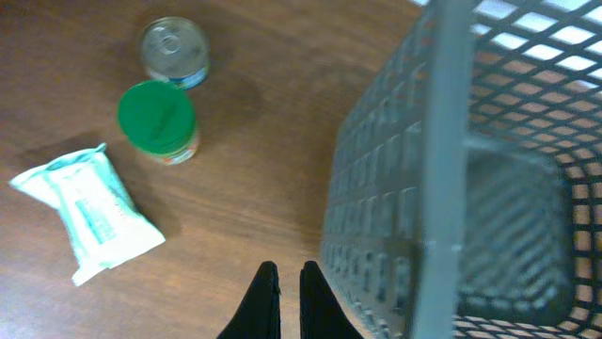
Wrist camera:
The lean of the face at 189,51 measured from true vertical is 86 deg.
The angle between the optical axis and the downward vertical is 17 deg.
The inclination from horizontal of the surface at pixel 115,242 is 13 deg.
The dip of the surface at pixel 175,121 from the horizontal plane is 8 deg.
